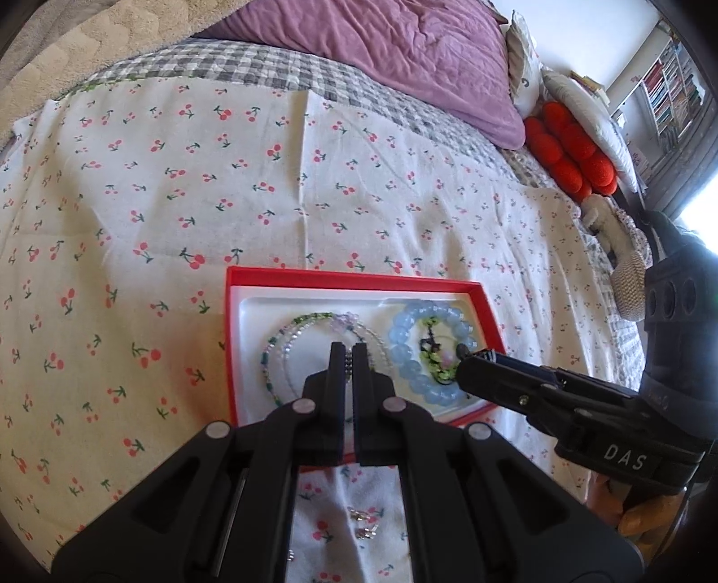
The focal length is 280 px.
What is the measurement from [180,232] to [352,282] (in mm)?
121

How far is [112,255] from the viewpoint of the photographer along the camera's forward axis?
11.9cm

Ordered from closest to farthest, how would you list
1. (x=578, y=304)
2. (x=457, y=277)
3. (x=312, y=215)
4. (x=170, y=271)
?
1. (x=170, y=271)
2. (x=312, y=215)
3. (x=457, y=277)
4. (x=578, y=304)

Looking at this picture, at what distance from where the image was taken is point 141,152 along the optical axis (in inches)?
6.68

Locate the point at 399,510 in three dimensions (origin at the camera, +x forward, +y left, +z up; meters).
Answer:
(0.136, -0.035, -0.153)

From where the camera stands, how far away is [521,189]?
41.4cm

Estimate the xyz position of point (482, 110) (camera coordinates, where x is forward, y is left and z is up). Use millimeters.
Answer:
(479, -306, 388)

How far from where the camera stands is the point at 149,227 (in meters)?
0.151

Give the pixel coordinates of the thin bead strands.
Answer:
[291,336]

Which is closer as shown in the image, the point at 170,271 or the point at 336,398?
the point at 336,398

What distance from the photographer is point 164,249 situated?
0.498ft

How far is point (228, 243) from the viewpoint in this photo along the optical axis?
17.5cm

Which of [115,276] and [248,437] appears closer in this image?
[248,437]

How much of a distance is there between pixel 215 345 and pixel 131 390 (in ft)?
0.195

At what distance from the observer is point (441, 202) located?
299 millimetres

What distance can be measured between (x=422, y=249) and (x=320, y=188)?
0.363 ft

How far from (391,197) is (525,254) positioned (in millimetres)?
224

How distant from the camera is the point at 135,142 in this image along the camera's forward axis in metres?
0.167
